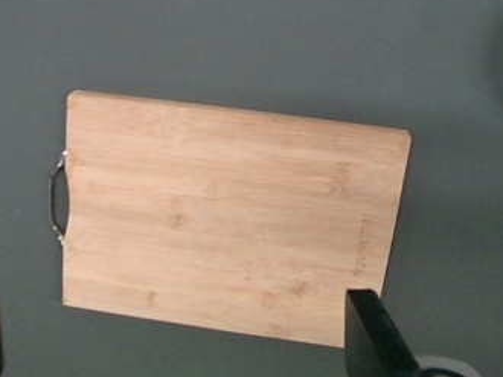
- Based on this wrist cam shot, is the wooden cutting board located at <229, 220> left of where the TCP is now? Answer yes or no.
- no
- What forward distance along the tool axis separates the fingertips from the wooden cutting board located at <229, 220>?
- About 42 cm.
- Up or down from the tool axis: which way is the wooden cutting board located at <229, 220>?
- Down.
